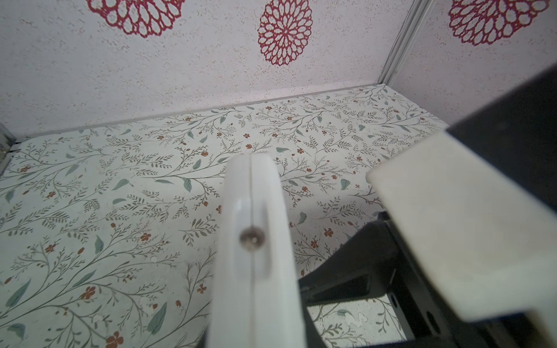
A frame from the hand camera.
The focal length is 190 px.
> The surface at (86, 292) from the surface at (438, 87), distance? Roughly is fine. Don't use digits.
Ninety-nine centimetres
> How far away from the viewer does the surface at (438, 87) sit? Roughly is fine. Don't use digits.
Sixty-four centimetres
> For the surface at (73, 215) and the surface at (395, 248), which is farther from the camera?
The surface at (73, 215)
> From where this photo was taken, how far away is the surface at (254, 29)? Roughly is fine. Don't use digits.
Fifty-three centimetres
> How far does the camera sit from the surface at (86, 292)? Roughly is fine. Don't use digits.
Twenty-seven centimetres
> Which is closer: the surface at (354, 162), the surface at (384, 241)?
The surface at (384, 241)
